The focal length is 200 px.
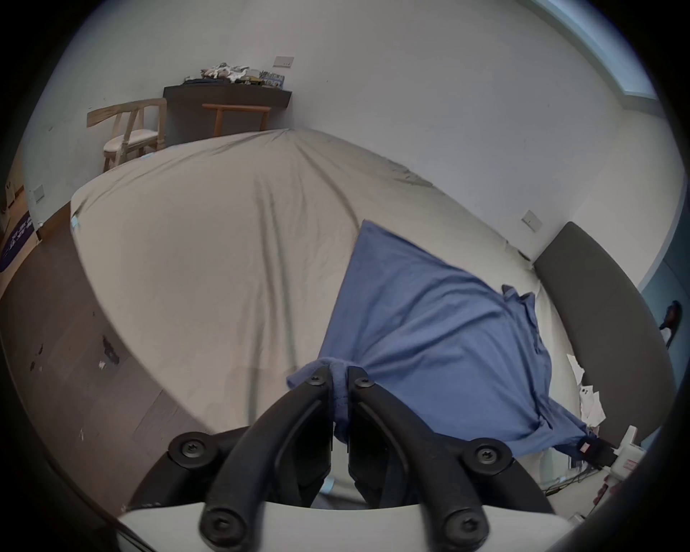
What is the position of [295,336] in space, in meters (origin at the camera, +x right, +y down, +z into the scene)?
(-0.059, 0.071, 0.232)

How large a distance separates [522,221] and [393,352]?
1552 millimetres

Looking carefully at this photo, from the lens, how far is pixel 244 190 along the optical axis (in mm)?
395

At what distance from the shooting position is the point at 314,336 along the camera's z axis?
9.51 inches

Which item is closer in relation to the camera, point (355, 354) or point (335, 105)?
point (355, 354)

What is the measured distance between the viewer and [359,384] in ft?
0.277

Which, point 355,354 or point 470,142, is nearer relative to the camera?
point 355,354

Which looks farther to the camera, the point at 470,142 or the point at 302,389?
the point at 470,142

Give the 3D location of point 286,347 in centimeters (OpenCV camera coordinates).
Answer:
(-6.7, 8.0, 22.0)

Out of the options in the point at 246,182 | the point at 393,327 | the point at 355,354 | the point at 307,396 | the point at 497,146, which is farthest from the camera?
the point at 497,146

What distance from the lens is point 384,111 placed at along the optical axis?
1031mm

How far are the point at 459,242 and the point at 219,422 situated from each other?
78.8 cm

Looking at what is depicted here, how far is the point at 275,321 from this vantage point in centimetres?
23.5

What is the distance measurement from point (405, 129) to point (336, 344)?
138.0 cm

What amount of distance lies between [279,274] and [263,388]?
0.159 metres

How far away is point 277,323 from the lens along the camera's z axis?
0.769 feet

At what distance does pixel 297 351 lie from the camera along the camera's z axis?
22.1 cm

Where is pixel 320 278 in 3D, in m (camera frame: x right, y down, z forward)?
(-0.038, 0.002, 0.307)

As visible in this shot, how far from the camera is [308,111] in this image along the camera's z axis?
115.9 cm

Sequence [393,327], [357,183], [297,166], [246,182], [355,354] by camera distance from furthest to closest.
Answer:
[357,183] > [297,166] > [246,182] > [393,327] > [355,354]

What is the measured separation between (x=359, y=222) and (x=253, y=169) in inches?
13.21

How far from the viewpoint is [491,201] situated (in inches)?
43.74

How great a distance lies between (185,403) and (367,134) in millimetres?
1529
